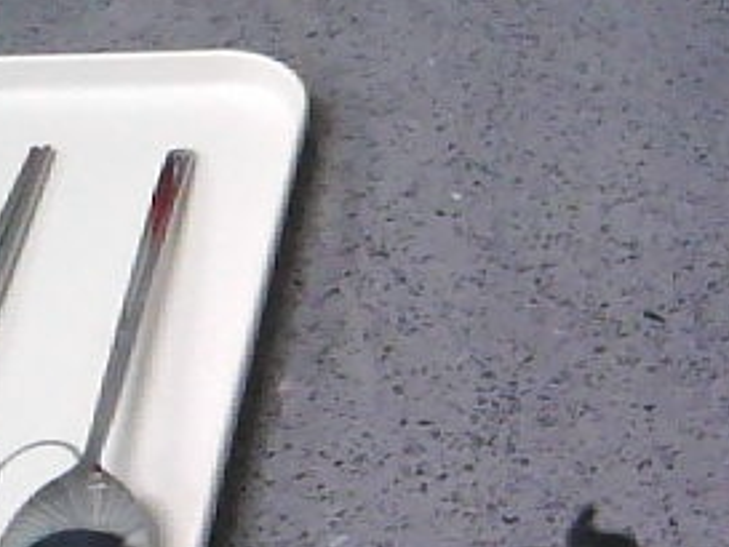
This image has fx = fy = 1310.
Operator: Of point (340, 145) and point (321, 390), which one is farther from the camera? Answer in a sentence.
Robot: Between point (321, 390) and point (340, 145), the one lying at greater depth is point (340, 145).
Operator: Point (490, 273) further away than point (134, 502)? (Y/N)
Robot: Y
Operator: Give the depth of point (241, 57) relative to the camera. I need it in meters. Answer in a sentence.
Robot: The range from the camera to point (241, 57) is 0.45 metres.
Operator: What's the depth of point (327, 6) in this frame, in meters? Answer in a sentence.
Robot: From the lens, point (327, 6) is about 0.50 metres away.
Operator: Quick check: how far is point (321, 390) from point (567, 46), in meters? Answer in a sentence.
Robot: The distance of point (321, 390) from point (567, 46) is about 0.17 metres.
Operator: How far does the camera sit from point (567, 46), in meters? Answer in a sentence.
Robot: The distance between the lens and point (567, 46) is 0.46 metres.
